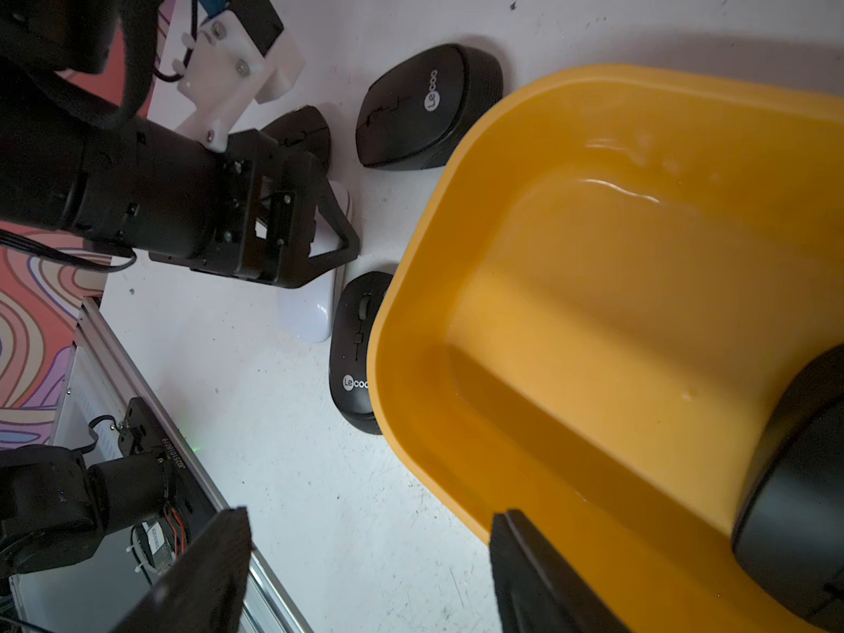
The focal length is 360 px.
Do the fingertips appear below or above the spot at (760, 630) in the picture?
above
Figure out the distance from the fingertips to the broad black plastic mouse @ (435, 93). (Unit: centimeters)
20.9
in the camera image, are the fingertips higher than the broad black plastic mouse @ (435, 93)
no
